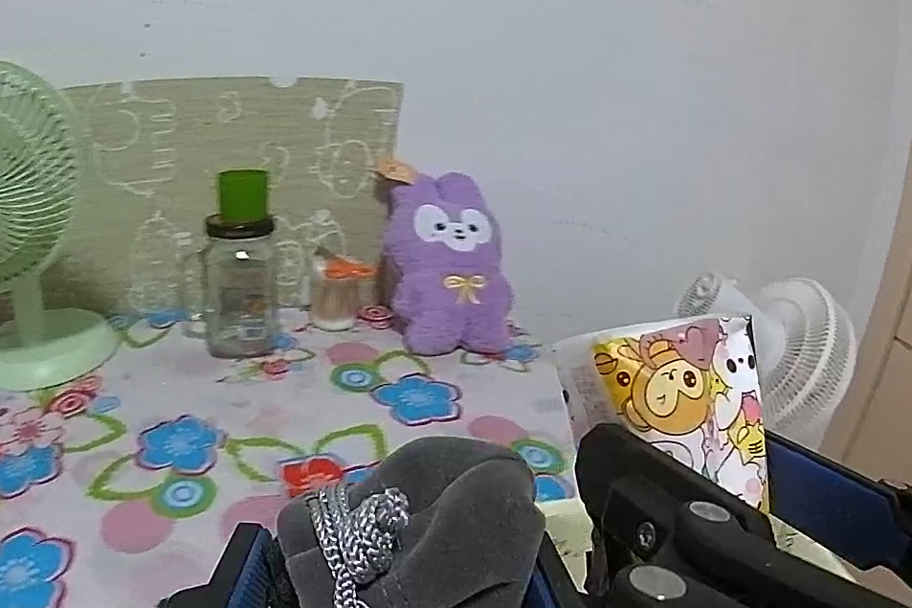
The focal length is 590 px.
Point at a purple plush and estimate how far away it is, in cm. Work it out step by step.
Pixel: (454, 298)
Edge pixels: (398, 272), (500, 258)
Size in the image = sqrt((500 - 398)^2 + (272 - 258)^2) = 103 px
Real size: about 11.5 cm
Distance from the camera = focal length * real size / size in the image = 590 * 11.5 / 103 = 65.9 cm
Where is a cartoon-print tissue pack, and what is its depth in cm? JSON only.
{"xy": [681, 384], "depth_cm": 11.6}
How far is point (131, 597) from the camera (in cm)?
31.7
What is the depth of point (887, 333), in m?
0.891
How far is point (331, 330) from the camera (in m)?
0.673
